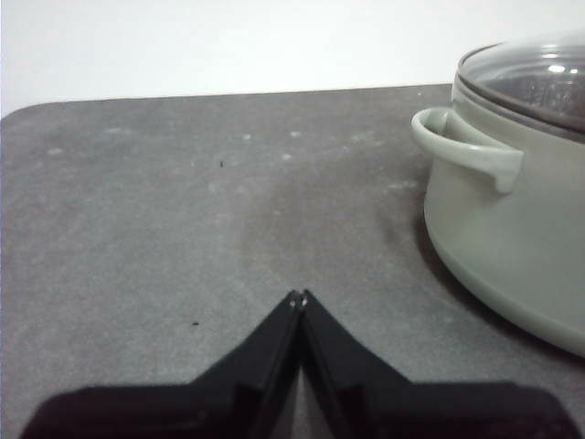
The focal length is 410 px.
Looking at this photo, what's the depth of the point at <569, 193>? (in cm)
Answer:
19.4 centimetres.
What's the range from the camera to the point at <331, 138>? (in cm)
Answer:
53.1 centimetres.
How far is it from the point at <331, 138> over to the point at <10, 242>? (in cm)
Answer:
35.8 centimetres.
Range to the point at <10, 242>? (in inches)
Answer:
13.7 inches.
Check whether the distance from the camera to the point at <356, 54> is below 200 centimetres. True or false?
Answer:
True.
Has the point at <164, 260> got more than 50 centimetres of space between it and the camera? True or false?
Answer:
False.
